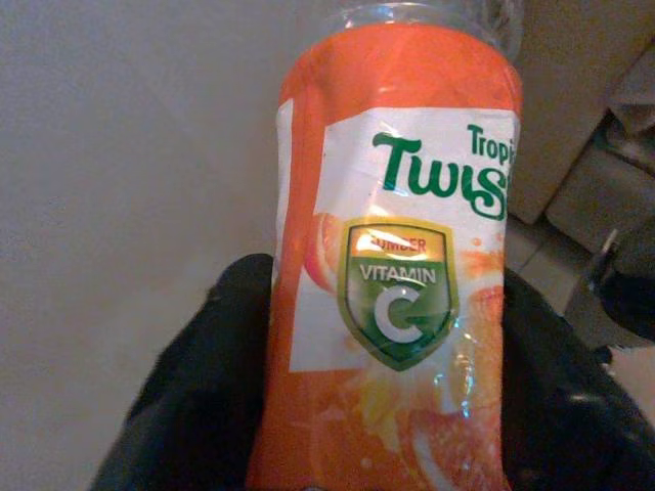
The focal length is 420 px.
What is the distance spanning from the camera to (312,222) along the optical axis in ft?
0.232

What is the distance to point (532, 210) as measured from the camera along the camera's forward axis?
77.6cm

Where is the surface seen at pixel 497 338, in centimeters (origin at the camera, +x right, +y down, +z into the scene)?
(2.7, 1.5, 6.8)

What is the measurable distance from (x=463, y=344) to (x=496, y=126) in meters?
0.039

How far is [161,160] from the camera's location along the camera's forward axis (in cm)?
24.7

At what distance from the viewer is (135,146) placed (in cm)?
22.8

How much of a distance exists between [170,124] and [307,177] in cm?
19.2

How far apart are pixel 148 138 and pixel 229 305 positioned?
0.194m

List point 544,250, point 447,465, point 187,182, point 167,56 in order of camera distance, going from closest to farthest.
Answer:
point 447,465
point 167,56
point 187,182
point 544,250

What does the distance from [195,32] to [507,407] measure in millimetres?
218

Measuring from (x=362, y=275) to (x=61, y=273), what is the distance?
0.243 metres

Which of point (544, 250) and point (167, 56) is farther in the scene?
point (544, 250)

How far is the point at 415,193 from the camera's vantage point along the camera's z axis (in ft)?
0.225

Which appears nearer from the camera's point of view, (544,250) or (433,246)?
(433,246)

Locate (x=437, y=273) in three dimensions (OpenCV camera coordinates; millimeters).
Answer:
(17, 5, 67)

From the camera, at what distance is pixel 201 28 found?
21.1 cm

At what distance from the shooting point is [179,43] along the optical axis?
0.680 feet

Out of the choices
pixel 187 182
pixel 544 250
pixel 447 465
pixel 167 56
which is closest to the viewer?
pixel 447 465

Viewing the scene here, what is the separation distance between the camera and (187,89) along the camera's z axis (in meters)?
0.229

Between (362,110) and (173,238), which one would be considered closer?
(362,110)

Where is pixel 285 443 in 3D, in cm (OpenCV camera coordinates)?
(-0.7, 3.1, 6.5)

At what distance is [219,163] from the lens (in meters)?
0.287
